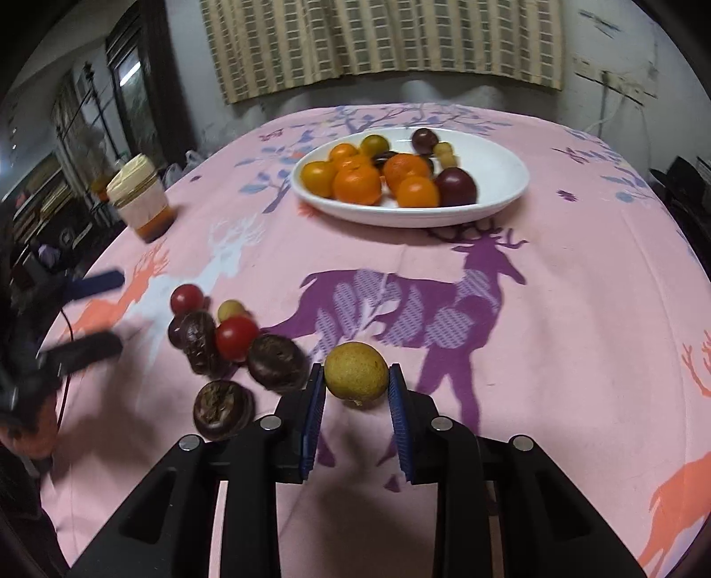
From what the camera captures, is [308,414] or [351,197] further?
[351,197]

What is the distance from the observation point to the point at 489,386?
0.13 m

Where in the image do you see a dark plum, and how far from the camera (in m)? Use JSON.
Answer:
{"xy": [456, 187], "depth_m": 0.193}

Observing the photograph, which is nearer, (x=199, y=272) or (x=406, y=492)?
(x=406, y=492)

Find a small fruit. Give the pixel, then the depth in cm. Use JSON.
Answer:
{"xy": [356, 375], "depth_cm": 10.9}

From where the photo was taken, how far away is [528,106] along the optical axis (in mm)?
658

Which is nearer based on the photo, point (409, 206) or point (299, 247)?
point (409, 206)

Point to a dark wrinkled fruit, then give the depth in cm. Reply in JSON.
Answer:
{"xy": [277, 363], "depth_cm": 13.6}

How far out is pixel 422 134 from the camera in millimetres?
294

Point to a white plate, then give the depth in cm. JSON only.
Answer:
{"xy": [502, 178], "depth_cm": 24.0}

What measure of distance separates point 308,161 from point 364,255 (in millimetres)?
175

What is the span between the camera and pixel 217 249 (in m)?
0.25

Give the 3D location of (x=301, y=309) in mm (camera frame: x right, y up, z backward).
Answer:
(-38, -4, -184)

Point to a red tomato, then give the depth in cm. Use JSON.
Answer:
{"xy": [236, 337], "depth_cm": 14.8}

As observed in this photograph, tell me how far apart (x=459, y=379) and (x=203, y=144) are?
70.98 inches

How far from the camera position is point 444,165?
0.29 metres

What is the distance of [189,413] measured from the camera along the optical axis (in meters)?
0.14

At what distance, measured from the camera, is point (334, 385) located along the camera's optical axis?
0.11 m

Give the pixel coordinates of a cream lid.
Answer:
(132, 175)

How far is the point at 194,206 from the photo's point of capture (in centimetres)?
34.0

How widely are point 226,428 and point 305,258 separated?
0.14 metres

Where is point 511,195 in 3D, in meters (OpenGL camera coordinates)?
(0.122, 0.085, -0.181)

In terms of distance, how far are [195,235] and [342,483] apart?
0.30 meters
